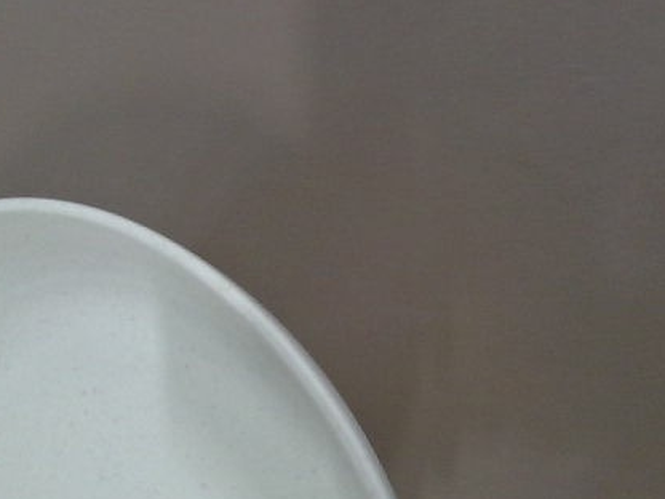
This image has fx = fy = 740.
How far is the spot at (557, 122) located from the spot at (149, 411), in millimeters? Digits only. 131
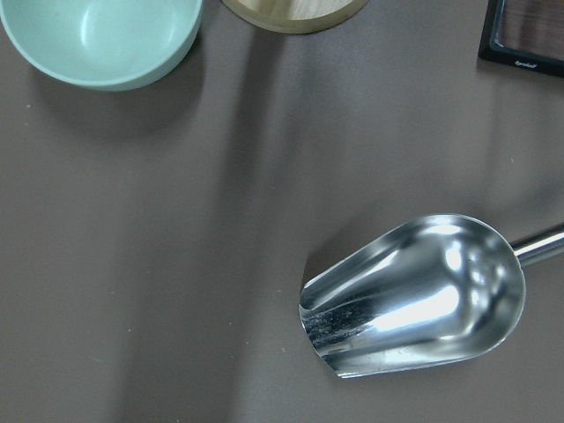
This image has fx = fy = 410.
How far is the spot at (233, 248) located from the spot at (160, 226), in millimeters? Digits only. 58
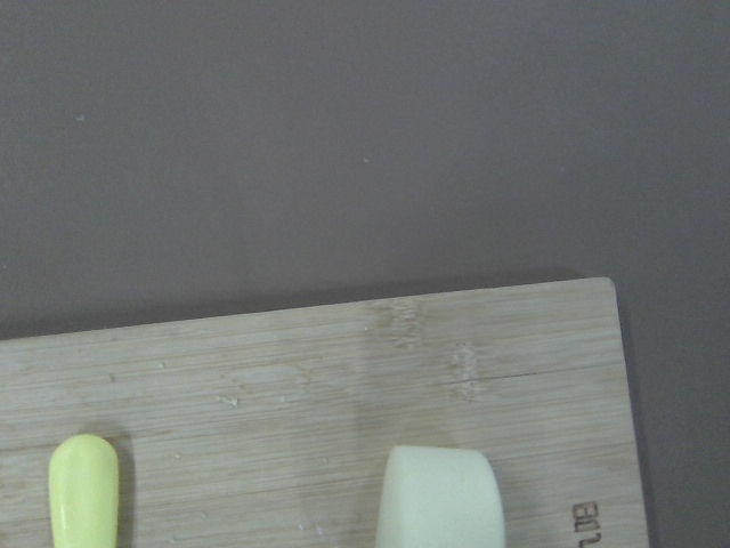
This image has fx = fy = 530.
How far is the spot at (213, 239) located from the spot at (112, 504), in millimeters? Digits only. 103
